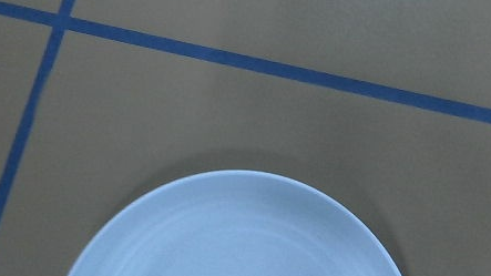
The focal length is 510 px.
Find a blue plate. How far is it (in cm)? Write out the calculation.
Position in the image: (222, 253)
Edges: (82, 253), (387, 253)
Span in pixels = 387 - 82 = 305 px
True span ≈ 19.0 cm
Depth = focal length * true span / span in pixels = 510 * 19.0 / 305 = 31.8 cm
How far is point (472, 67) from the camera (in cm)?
36.2
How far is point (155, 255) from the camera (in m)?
0.340
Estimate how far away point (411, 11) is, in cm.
37.2
